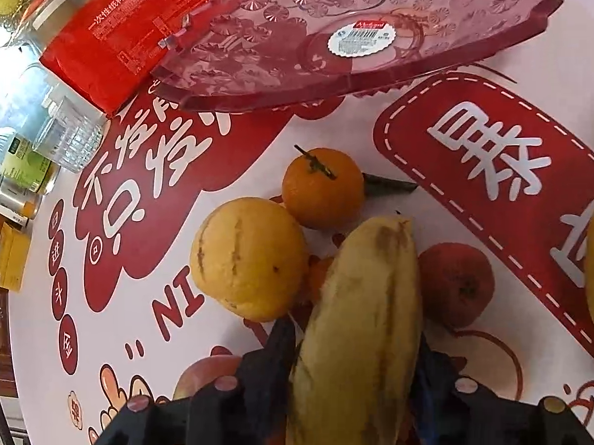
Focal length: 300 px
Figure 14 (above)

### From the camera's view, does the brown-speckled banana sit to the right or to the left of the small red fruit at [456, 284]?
left

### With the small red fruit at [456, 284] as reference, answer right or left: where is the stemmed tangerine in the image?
left

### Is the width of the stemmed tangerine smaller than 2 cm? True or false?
False

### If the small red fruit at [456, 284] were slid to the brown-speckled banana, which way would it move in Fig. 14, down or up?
down

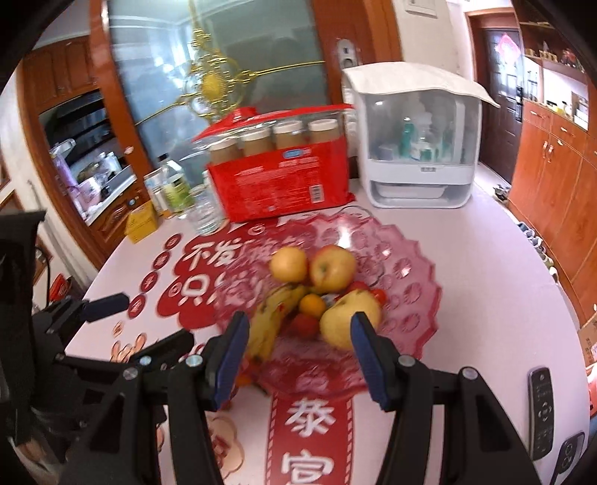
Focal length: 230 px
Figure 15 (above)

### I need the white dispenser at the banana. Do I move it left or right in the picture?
left

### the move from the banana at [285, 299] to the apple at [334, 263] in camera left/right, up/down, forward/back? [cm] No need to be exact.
6 right, 4 up, 0 forward

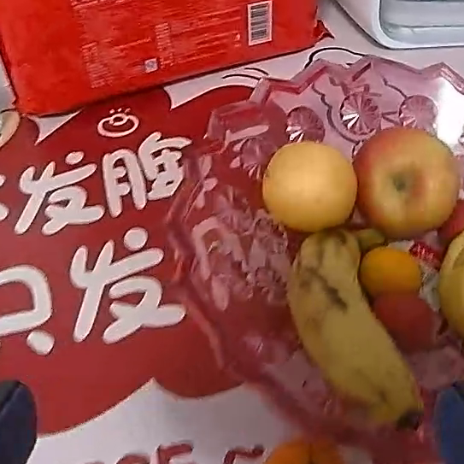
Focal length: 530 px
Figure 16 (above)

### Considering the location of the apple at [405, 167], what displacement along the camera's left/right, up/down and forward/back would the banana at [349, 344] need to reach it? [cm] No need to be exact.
5 right, 9 up, 7 forward

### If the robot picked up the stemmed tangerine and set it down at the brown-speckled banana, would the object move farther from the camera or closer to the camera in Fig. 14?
closer

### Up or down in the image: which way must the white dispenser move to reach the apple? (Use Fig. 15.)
down

